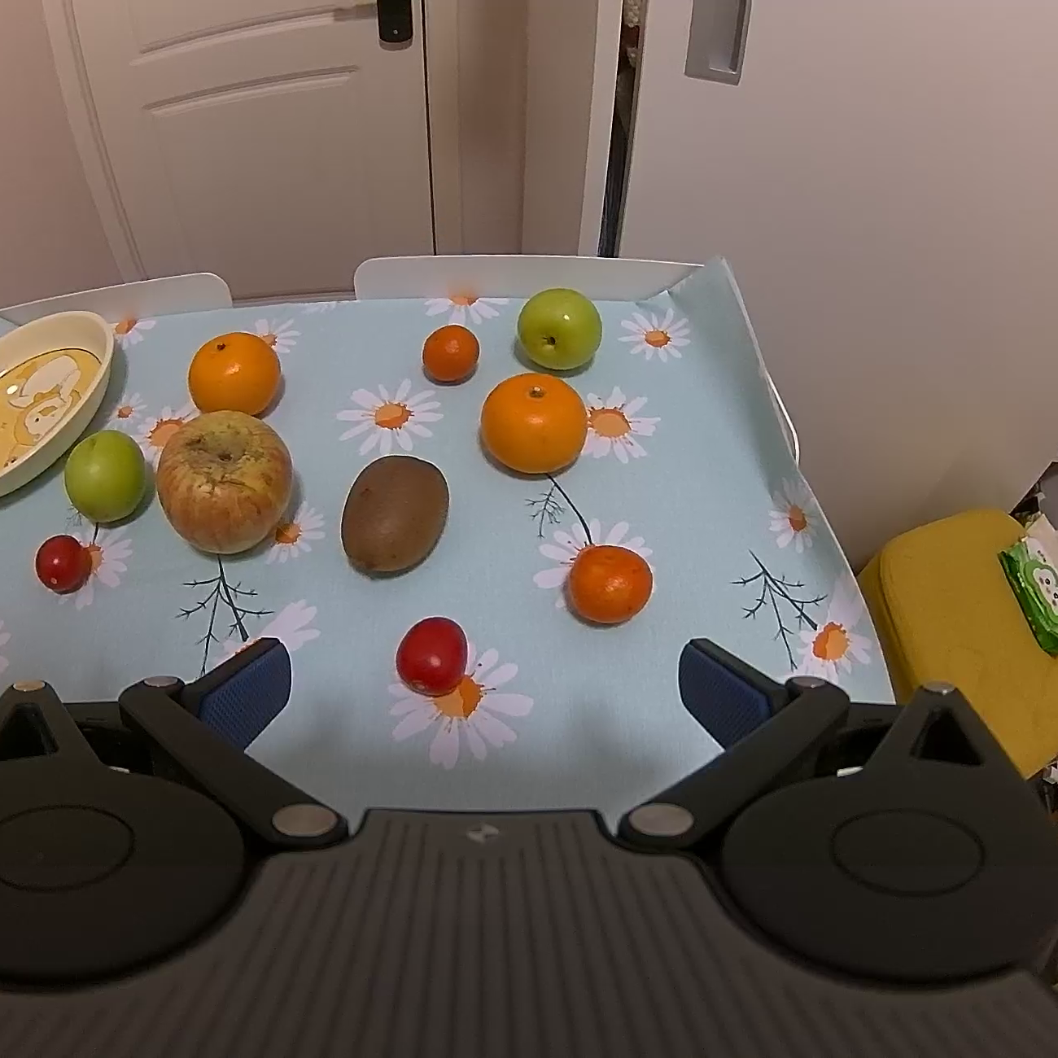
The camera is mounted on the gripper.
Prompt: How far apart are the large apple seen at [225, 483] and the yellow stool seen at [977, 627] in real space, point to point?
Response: Looks like 89.6 cm.

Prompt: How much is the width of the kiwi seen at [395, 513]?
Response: About 4.9 cm across.

